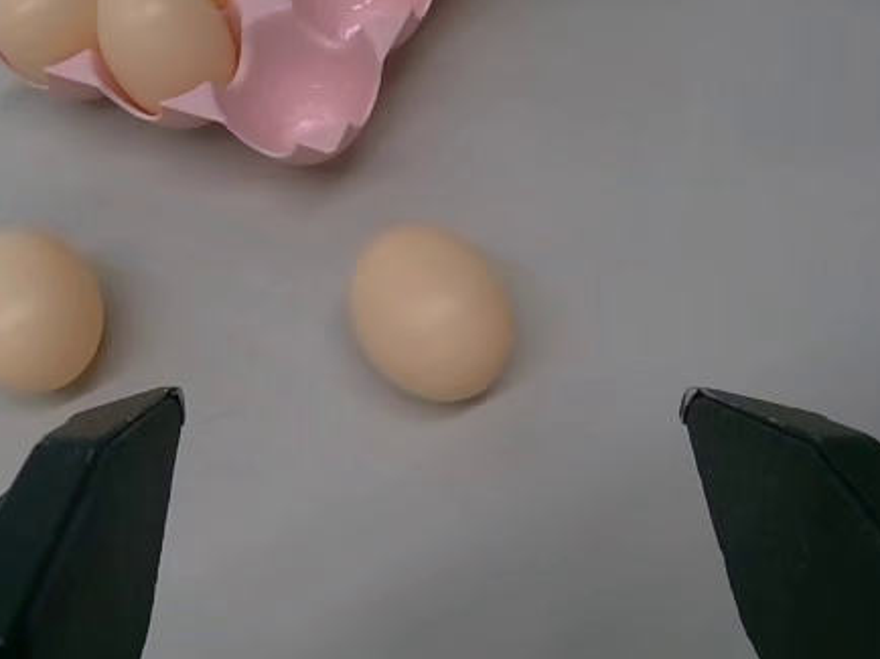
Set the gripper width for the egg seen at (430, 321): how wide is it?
4.0 cm
